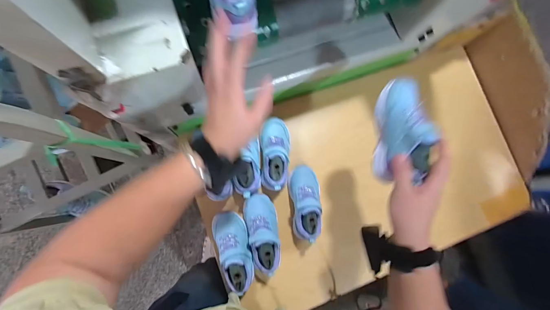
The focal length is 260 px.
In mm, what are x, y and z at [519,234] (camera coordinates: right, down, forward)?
(1061, 344, 1124)

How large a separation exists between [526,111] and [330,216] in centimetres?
57.3

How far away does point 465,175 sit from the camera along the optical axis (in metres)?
0.682

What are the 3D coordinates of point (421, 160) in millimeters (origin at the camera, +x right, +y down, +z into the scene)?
(219, 9, 389)

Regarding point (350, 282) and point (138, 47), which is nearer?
point (138, 47)

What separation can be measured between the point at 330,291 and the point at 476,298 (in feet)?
4.258

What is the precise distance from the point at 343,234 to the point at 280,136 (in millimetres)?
274

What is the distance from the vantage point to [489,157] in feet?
2.192

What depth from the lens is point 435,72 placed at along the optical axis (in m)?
0.720

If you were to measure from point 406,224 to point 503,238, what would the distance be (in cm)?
123.2

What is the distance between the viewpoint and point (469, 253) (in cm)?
141.1

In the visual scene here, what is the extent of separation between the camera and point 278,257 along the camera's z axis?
21.45 inches

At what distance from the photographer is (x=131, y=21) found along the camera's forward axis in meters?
0.326

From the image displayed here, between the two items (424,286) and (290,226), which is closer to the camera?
(424,286)

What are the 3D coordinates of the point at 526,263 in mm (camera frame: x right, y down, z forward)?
(1095, 473, 1126)

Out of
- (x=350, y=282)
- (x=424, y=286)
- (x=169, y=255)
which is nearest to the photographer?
(x=424, y=286)

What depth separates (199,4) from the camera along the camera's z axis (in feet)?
1.304

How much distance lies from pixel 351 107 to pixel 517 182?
1.585 feet

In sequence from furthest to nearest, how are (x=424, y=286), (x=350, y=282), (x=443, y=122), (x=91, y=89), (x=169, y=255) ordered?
(x=169, y=255), (x=443, y=122), (x=350, y=282), (x=424, y=286), (x=91, y=89)

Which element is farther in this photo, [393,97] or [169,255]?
[169,255]

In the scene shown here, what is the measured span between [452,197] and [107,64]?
804mm

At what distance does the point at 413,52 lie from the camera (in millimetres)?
653

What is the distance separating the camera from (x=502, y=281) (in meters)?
1.273
